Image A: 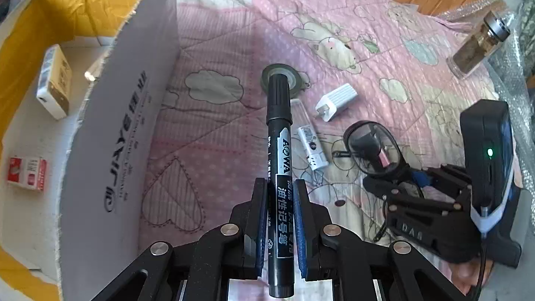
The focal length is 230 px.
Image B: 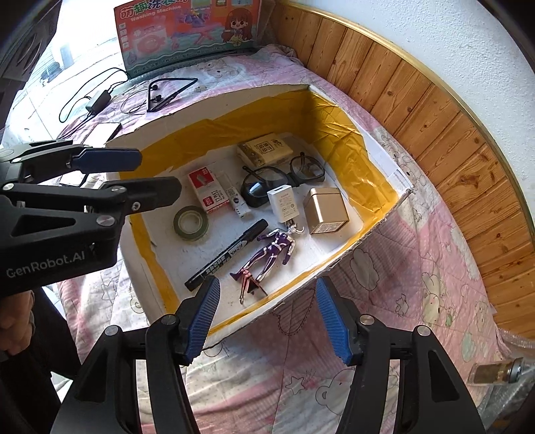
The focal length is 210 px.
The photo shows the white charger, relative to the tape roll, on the right.
